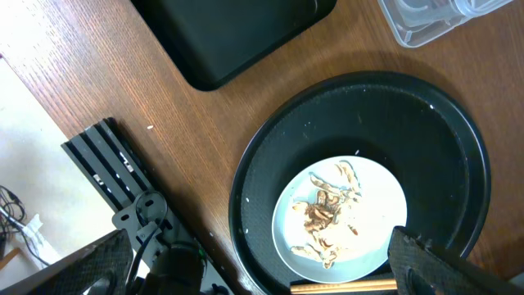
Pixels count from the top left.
<question>How far do I need to slide sideways to line up with the flat black box seen at (233, 33) (inches)?</question>
<answer>1.4 inches left</answer>
<question>Determine the axial distance between the fingertips and the plate seen at (340, 220). Report lengths in inches.</question>
<answer>8.5 inches</answer>
<question>How much farther forward along the gripper's pointing direction is the flat black box seen at (233, 33) than the fingertips (inches)?</question>
<answer>10.7 inches</answer>
<question>Is the plate seen at (340, 220) on the gripper's right or left side?</question>
<answer>right</answer>
